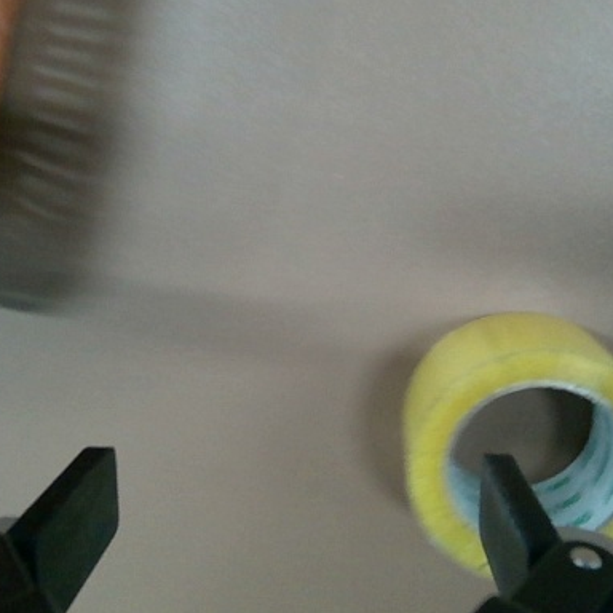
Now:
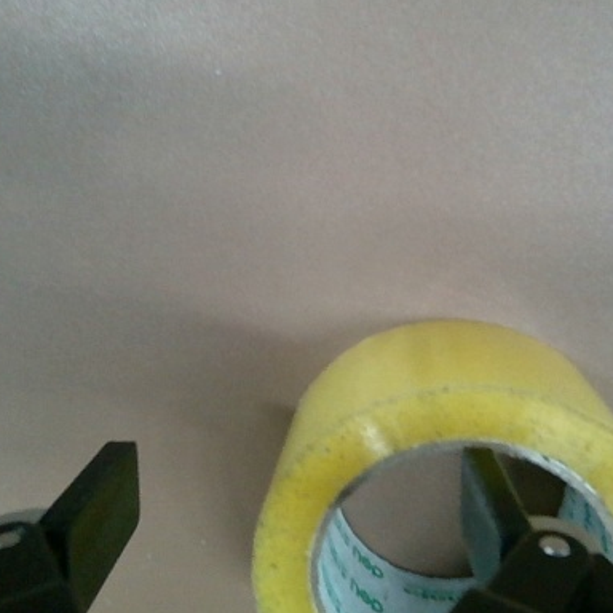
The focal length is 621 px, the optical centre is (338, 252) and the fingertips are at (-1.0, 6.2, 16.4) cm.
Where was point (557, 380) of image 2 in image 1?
[578, 341]
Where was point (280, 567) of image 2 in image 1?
[424, 476]
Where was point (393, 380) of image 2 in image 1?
[479, 353]
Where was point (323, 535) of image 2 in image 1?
[449, 452]
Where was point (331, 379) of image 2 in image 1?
[439, 355]
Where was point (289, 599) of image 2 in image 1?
[433, 495]
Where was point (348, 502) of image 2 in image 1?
[463, 429]
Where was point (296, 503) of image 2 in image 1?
[430, 435]
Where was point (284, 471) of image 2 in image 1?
[420, 416]
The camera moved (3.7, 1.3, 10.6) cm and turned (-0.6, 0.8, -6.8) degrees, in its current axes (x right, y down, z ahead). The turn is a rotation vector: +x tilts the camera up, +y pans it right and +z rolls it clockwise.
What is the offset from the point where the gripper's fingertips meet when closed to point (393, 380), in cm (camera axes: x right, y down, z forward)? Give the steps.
In image 1: (479, 353)
Lens distortion: small
With the camera's turn undone = (479, 353) rotated by (0.6, -0.8, 6.8) degrees = (457, 361)
Disparity in x = 457 − 393 = 64 px
Pixels from centre = 457 − 338 = 119 px
Depth = (focal length × move right − pixels from centre × move ahead) / disparity = (621 × 3.7 − 119 × 10.6) / 64 = (2297.7 − 1261.4) / 64 = 1036.3 / 64 = 16.2 cm
Right of the camera = (x − centre x) × depth / focal length = (393 − 338) × 16.2 / 621 = 1.4 cm
Down from the camera = (y − centre y) × depth / focal length = (380 − 252) × 16.2 / 621 = 3.3 cm
Offset = (right, down, depth) − fingertips = (1.4, 3.3, 16.2) − (-1.0, 6.2, 16.4) = (2.4, -2.9, -0.2) cm
Between the fingers? no
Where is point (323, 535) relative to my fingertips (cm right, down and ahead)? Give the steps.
In image 1: (449, 452)
Lens distortion: small
With the camera's turn undone = (449, 452) rotated by (0.6, -0.8, 6.8) degrees = (416, 456)
Disparity in x = 416 − 323 = 93 px
Pixels from centre = 416 − 338 = 78 px
Depth = (focal length × move right − pixels from centre × move ahead) / disparity = (621 × 3.7 − 78 × 10.6) / 93 = (2297.7 − 826.8) / 93 = 1470.9 / 93 = 15.8 cm
Right of the camera = (x − centre x) × depth / focal length = (323 − 338) × 15.8 / 621 = -0.4 cm
Down from the camera = (y − centre y) × depth / focal length = (535 − 252) × 15.8 / 621 = 7.2 cm
Offset = (right, down, depth) − fingertips = (-0.4, 7.2, 15.8) − (-1.0, 6.2, 16.4) = (0.6, 1.0, -0.6) cm
Between the fingers? yes
